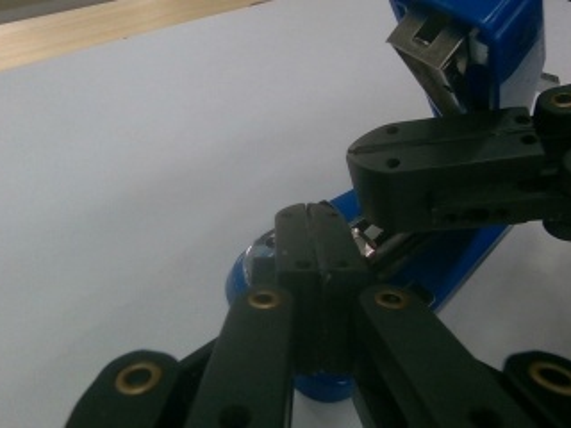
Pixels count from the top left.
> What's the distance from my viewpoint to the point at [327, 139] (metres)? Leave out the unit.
0.199
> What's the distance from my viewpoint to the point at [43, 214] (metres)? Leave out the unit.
0.144
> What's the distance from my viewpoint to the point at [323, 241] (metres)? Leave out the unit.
0.073
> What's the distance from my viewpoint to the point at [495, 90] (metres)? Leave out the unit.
0.091
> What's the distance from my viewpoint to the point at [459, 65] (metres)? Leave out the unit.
0.089
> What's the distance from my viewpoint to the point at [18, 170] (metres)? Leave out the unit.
0.157
